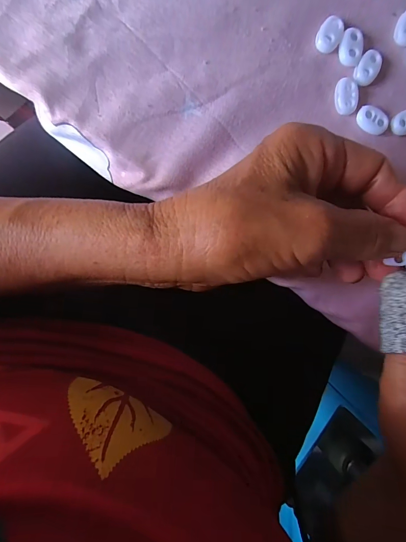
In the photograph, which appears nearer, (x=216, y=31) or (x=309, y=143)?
(x=309, y=143)

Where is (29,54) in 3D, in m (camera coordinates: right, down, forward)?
(-0.102, -0.127, 0.195)

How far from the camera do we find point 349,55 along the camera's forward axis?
0.693ft

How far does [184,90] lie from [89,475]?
0.209 m

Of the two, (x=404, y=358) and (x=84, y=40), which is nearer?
(x=404, y=358)

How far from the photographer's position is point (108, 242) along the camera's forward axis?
13.1 cm

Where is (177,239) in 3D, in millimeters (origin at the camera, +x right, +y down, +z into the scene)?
(-10, -12, 127)

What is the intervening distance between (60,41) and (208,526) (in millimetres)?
264

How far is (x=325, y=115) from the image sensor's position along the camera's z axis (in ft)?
0.712

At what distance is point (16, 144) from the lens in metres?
0.300

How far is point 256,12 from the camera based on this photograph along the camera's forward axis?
0.206 metres

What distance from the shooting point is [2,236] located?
0.139 metres

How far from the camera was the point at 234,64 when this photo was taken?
20.6 cm

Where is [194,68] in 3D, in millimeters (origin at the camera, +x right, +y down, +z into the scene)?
(-5, -127, 205)

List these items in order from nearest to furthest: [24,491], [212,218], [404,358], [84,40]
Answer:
1. [24,491]
2. [212,218]
3. [404,358]
4. [84,40]

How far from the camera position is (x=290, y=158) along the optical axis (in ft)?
0.446

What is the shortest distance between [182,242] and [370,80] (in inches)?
7.42

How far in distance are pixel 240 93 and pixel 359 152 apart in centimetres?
9.6

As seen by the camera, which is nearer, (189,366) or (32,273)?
(32,273)

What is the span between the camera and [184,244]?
12.7 cm

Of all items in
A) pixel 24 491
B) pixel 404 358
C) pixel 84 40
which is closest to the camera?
pixel 24 491

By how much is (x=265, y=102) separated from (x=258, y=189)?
4.50 inches

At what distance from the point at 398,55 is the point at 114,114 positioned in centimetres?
19.5
